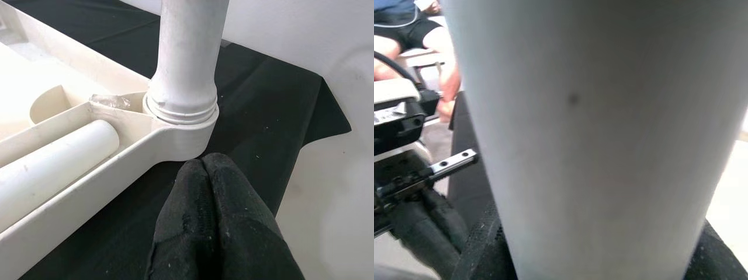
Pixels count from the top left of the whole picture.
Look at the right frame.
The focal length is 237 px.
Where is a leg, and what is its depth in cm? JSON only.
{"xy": [596, 133], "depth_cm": 4.4}
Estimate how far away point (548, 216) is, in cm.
5.6
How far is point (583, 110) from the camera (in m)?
0.042
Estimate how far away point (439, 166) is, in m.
0.189
